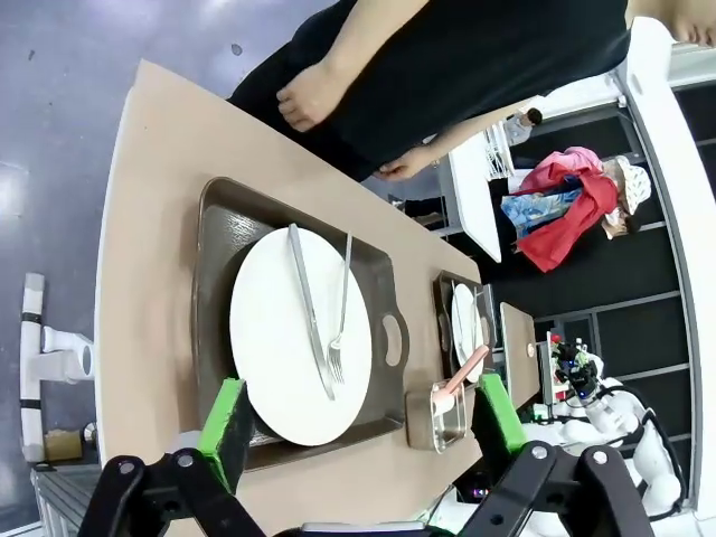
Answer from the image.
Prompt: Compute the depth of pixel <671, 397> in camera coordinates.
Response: 323 cm

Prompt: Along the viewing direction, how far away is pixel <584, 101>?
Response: 431 cm

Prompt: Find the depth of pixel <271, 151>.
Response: 51 cm

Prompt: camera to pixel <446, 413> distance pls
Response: 80 cm

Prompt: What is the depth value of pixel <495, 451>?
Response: 11 cm

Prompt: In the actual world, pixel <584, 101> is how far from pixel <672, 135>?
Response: 127 cm

